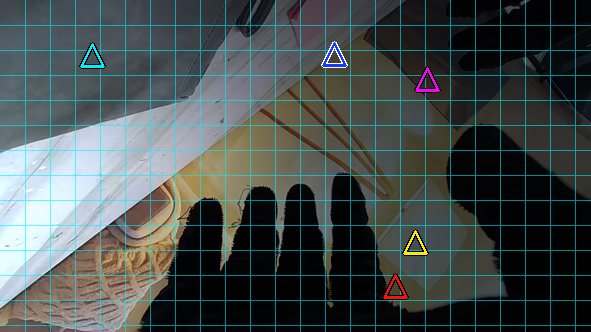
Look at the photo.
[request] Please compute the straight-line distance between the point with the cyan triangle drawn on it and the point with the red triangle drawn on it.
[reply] Approximately 607 millimetres
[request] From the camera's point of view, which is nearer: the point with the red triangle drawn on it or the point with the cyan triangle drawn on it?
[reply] The point with the cyan triangle drawn on it
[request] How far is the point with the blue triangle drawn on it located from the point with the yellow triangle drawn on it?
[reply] Approximately 521 millimetres
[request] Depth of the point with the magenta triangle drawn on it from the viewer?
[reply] Approximately 739 millimetres
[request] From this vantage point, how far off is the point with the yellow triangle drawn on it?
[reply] Approximately 574 millimetres
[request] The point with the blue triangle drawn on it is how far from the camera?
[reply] Approximately 689 millimetres
